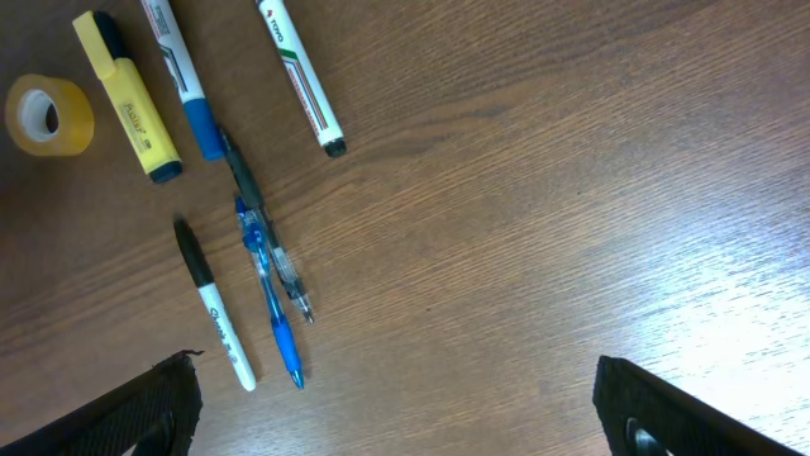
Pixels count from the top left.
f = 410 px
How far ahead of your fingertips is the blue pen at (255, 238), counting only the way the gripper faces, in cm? 18 centimetres in the pointing direction.
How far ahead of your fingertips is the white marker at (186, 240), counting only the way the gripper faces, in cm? 19 centimetres in the pointing direction.
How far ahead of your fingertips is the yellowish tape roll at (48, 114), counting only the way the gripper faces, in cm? 23 centimetres in the pointing direction.
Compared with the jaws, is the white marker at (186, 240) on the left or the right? Left, as far as I can tell.
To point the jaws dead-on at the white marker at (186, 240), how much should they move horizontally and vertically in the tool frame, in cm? You'd move 16 centimetres to the left and 6 centimetres down.
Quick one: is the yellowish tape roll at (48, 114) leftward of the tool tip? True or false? True.
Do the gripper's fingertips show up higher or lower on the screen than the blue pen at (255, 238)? The gripper's fingertips are lower in the 2D image.
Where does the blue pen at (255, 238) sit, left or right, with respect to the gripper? Pretty sure it's left.
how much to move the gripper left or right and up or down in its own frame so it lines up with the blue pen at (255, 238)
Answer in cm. In the tool frame, pointing the fingers straight at the blue pen at (255, 238) calls for a shift of 10 centimetres to the left and 5 centimetres down.
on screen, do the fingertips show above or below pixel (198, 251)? In the photo, the fingertips are below pixel (198, 251).
